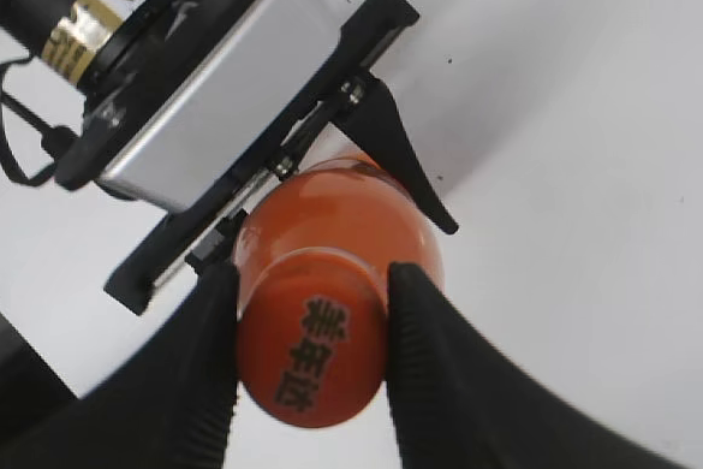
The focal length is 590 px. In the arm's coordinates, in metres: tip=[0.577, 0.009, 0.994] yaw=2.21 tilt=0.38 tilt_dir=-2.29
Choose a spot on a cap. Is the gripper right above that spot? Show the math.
Cap: at (313, 339)
Spot straight below the gripper: (315, 310)
Error right in the picture ≈ 0.000 m
Error up in the picture ≈ 0.000 m
Picture right, in the arm's axes = (cos(yaw), sin(yaw)) = (cos(2.21), sin(2.21)) = (-0.597, 0.803)
Picture up, in the arm's axes = (-sin(yaw), cos(yaw)) = (-0.803, -0.597)
Move = error right × picture right + error up × picture up = 0.000 × (-0.597, 0.803) + 0.000 × (-0.803, -0.597) = (0.000, 0.000) m
Target = tip + move = (0.577, 0.009) + (0.000, 0.000) = (0.577, 0.009) m
Distance to move = √(0.000² + 0.000²) = 0.000 m
Lined up (within 0.02 m)? 0.000 < 0.02, so yes
